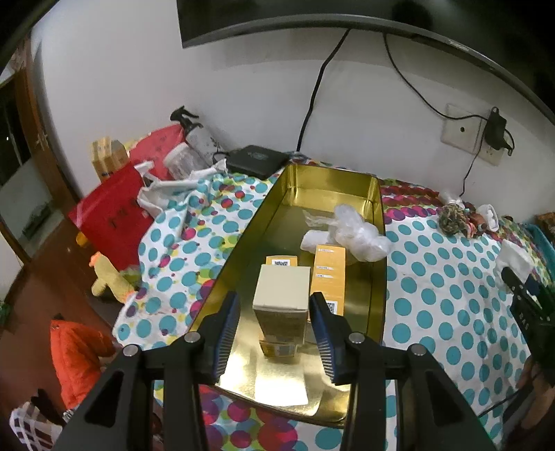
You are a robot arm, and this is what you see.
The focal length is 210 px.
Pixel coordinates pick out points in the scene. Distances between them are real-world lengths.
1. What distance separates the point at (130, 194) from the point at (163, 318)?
About 10.3 inches
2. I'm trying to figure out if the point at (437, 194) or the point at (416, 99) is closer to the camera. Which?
The point at (416, 99)
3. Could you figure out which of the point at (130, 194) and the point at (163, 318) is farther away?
The point at (130, 194)
